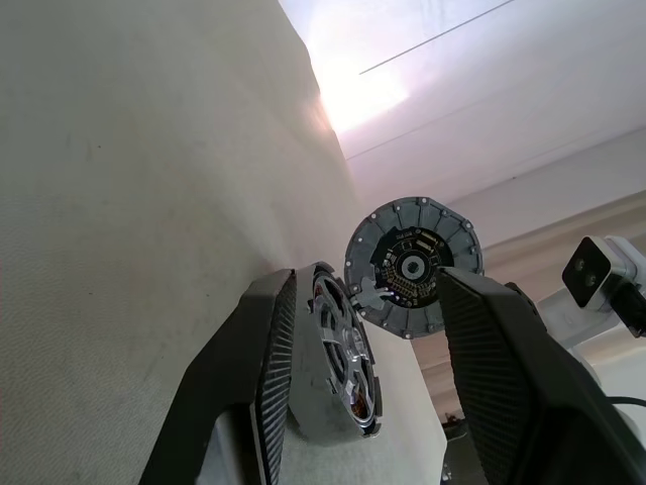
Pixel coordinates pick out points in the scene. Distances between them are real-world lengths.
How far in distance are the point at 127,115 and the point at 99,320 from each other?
0.09 metres

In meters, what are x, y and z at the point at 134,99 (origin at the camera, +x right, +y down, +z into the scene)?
(-0.083, -0.066, 0.177)

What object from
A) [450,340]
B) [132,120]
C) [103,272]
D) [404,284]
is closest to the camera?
[450,340]

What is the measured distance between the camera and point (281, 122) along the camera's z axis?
0.40m

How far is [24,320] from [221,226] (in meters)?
0.12

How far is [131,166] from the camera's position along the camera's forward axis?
0.525 feet

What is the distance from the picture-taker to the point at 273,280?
10.3 centimetres

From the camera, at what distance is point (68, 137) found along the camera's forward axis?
0.13 metres

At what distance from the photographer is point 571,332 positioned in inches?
11.04

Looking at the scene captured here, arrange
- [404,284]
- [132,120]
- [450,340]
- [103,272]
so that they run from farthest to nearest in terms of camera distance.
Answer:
[404,284]
[132,120]
[103,272]
[450,340]

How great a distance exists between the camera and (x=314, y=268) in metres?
0.21

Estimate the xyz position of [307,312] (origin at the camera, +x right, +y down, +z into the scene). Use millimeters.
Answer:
(-6, 32, 187)

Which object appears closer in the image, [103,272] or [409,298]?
[103,272]

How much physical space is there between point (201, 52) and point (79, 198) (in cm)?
18.6

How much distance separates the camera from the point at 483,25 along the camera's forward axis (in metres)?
1.04

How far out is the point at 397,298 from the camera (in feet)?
0.75

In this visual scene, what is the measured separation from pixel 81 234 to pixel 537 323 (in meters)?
0.13

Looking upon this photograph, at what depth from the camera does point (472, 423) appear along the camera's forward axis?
81mm

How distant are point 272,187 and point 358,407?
0.575ft

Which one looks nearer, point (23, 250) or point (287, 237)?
point (23, 250)

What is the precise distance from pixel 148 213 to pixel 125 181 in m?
0.01

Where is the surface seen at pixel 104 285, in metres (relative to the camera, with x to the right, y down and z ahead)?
(-0.069, 0.013, 0.126)

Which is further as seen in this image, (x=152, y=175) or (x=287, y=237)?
(x=287, y=237)
